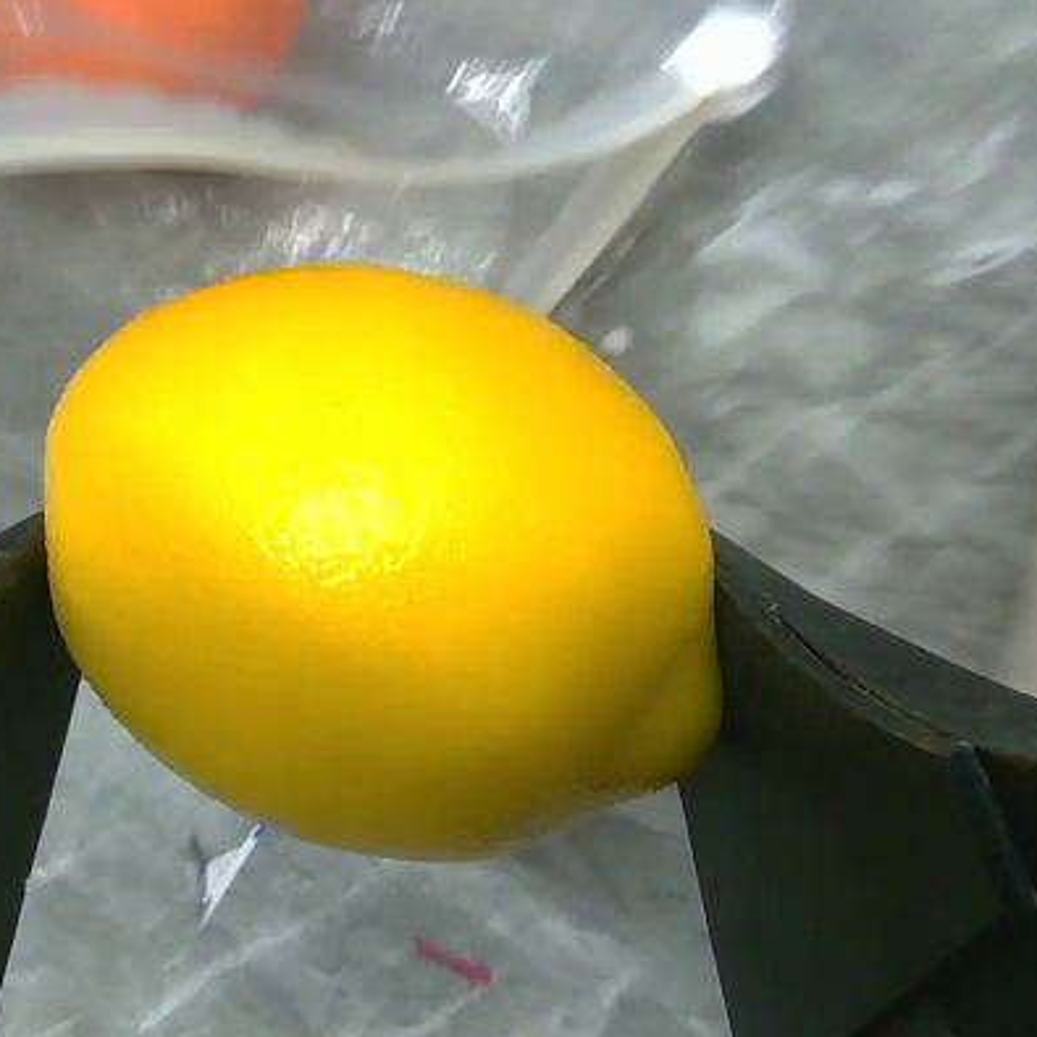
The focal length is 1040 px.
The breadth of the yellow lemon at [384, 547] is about 2.9 inches.
